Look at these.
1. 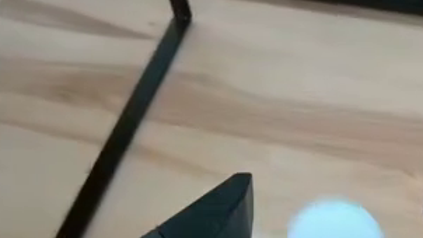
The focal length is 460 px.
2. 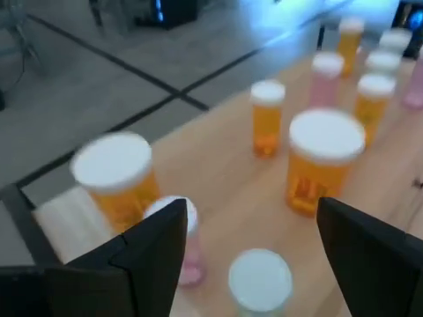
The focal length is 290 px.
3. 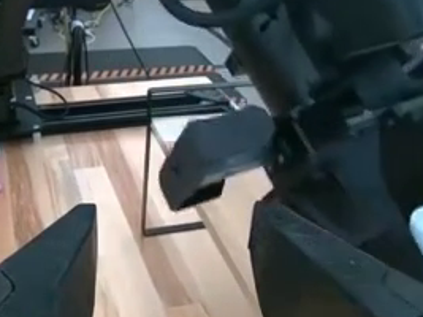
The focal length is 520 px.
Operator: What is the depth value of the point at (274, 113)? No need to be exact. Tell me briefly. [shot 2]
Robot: That's 224 mm.
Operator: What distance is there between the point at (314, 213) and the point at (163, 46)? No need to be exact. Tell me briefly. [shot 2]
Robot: Close to 2943 mm.
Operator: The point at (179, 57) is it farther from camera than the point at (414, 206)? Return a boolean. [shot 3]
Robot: True
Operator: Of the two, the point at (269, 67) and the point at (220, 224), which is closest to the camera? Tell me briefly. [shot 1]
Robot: It's the point at (220, 224).
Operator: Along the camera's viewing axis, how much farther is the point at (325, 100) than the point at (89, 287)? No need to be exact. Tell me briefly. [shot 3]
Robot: That's about 143 mm.
